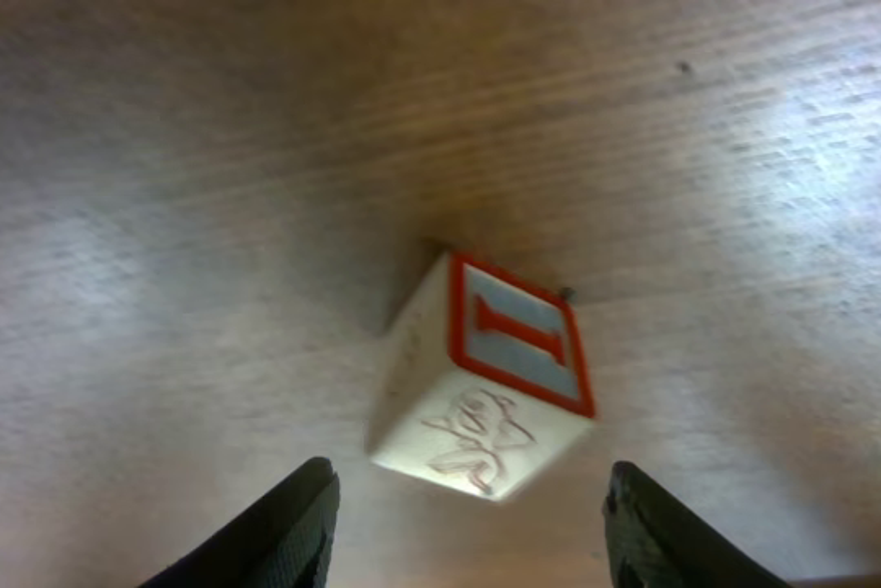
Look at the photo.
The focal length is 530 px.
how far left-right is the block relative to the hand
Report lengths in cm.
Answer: It's 0.3 centimetres to the right.
